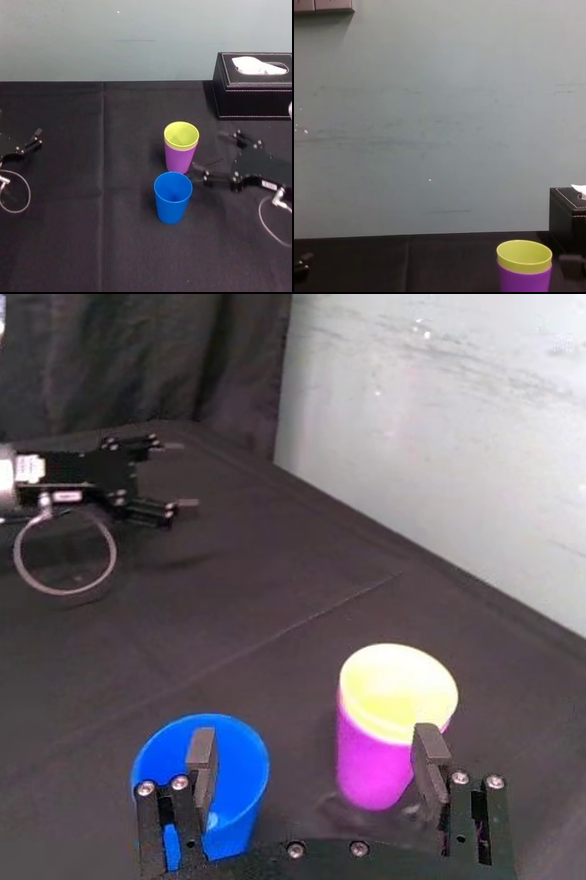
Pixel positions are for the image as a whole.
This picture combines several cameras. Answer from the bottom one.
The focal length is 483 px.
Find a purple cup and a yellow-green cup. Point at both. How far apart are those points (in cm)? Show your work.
Purple cup: pixel (370, 763), depth ≈ 26.9 cm
Yellow-green cup: pixel (397, 690), depth ≈ 27.0 cm
Offset in the image plane ≈ 4.4 cm
Depth offset = 27.0 − 26.9 = 0.1 cm
Total distance = √(offset in the image plane² + depth offset²) = √(4.4² + 0.1²) = 4.4 cm
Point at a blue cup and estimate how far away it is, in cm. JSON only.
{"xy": [241, 774], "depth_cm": 26.6}
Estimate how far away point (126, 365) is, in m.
0.796
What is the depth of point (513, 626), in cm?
46.8
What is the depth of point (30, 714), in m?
0.346
